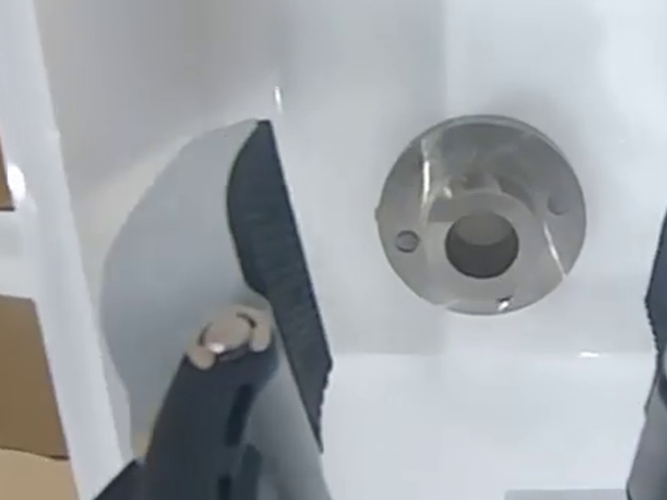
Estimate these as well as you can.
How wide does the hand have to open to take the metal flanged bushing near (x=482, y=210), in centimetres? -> 5.3 centimetres
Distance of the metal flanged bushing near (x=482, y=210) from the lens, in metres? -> 0.184 metres
